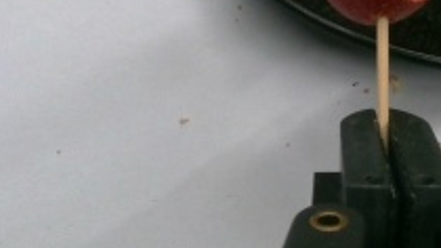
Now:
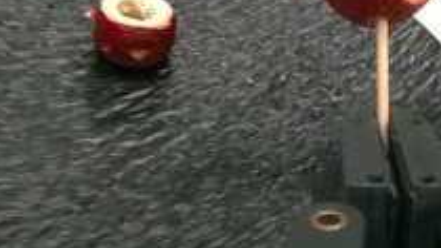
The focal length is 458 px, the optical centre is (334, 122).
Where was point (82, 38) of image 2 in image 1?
out of view
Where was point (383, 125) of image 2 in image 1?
on the gripper
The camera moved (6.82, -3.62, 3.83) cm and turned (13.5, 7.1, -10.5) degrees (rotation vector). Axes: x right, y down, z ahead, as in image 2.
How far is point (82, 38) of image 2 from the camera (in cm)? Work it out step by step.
Match in image 1: out of view, so can't triangulate
Depth by eye: about 17.5 cm
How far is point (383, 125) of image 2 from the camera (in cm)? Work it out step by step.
Match in image 1: it moves with the camera, so can't triangulate
Depth by eye: about 10.0 cm
